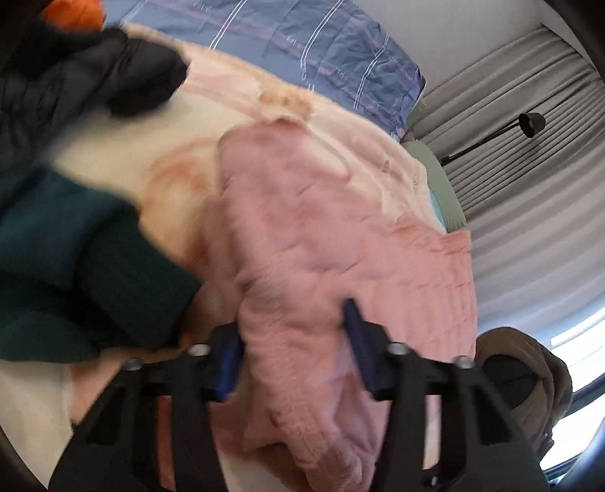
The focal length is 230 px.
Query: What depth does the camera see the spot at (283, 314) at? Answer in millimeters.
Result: 105 millimetres
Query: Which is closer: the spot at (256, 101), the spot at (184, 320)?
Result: The spot at (184, 320)
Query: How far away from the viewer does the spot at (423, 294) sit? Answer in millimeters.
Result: 211 millimetres
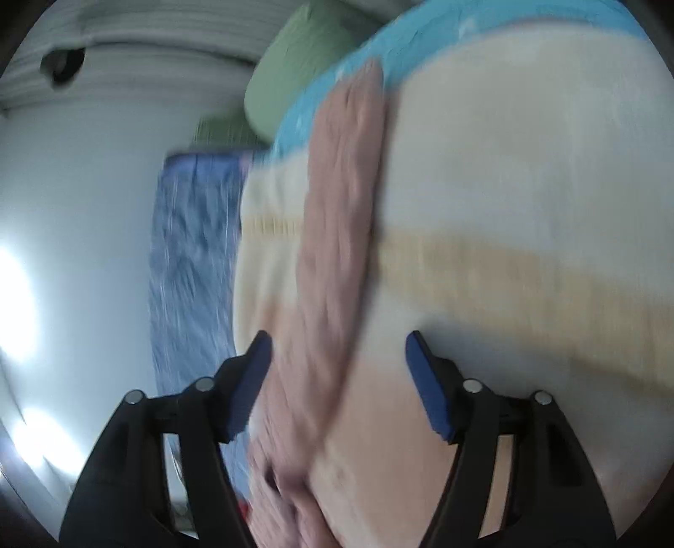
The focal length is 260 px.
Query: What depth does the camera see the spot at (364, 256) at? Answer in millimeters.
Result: 141 millimetres
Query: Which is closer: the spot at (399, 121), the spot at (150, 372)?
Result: The spot at (399, 121)
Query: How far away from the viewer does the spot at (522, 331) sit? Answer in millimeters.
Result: 63 millimetres
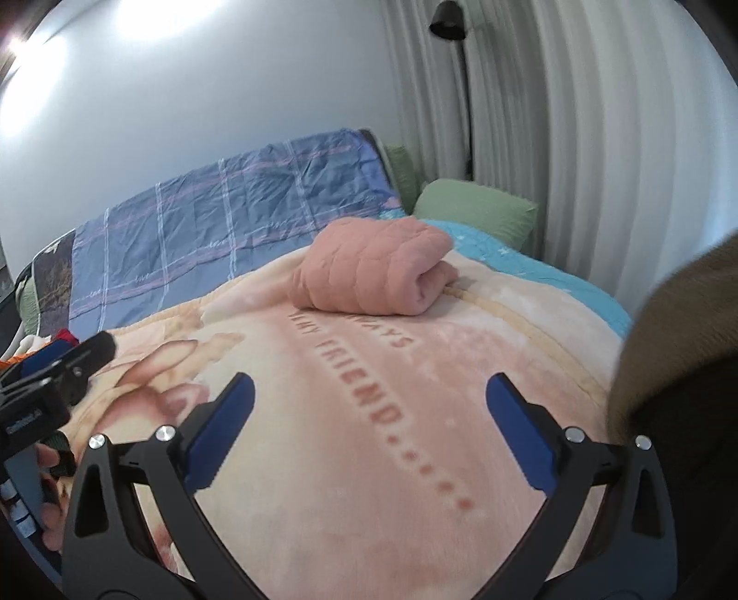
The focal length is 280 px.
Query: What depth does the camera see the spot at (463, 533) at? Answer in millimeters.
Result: 150 millimetres
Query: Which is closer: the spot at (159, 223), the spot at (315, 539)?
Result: The spot at (315, 539)
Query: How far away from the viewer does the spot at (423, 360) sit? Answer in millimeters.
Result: 318 millimetres
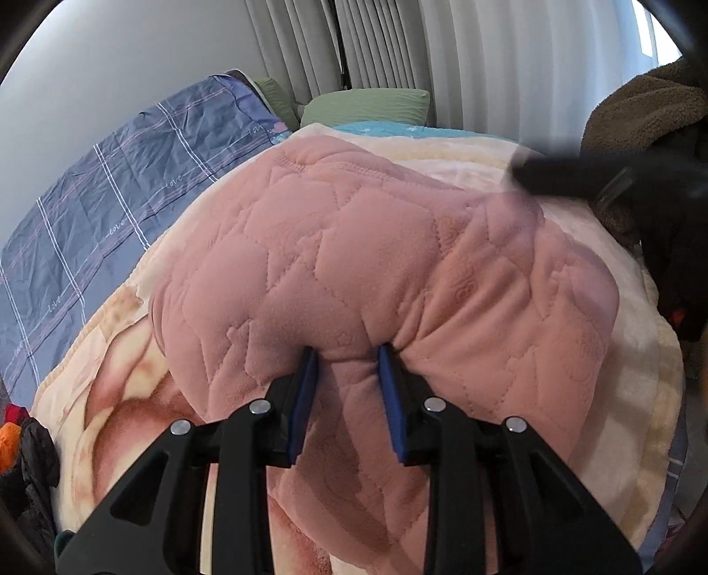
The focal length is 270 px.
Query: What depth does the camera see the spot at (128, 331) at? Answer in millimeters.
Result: 281 millimetres
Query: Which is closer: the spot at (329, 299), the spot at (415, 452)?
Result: The spot at (415, 452)
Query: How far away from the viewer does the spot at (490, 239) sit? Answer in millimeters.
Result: 121 millimetres
